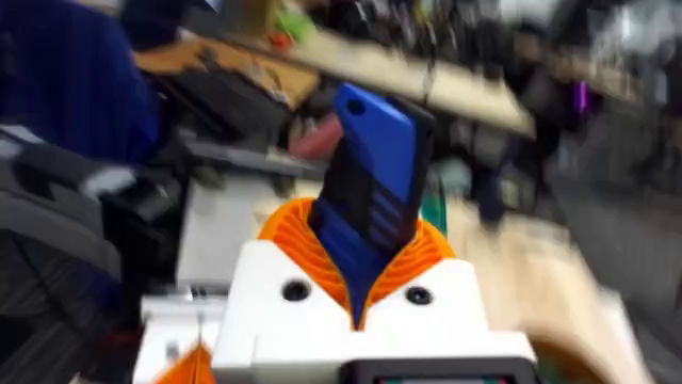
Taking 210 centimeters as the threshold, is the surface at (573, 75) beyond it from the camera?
yes
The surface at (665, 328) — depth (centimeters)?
145.5 centimeters
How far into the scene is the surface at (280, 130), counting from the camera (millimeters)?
1068 millimeters
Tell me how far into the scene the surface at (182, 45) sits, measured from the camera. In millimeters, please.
1858 millimeters
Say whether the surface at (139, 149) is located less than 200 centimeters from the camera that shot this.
yes
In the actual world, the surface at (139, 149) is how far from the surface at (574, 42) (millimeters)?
4866 millimeters
